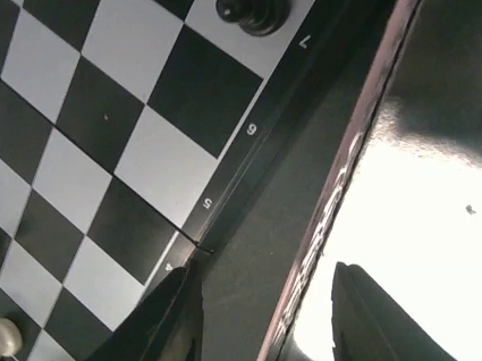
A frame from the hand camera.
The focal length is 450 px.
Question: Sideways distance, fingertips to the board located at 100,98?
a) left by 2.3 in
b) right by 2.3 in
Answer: a

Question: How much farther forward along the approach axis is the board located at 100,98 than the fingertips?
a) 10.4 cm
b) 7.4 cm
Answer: b

